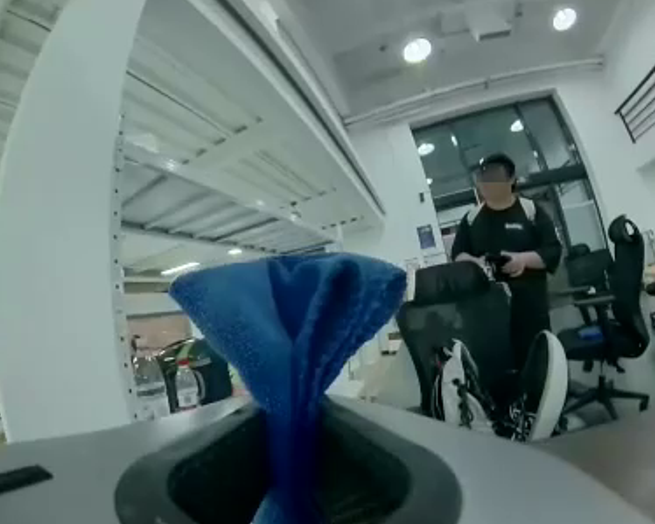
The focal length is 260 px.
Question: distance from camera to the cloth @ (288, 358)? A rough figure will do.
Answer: roughly 4 inches

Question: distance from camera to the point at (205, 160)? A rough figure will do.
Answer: roughly 87 inches

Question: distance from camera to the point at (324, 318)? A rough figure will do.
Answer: roughly 4 inches

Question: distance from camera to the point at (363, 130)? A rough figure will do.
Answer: roughly 230 inches

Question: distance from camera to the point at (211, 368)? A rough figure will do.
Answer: roughly 36 inches

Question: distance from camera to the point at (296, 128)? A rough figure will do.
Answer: roughly 75 inches

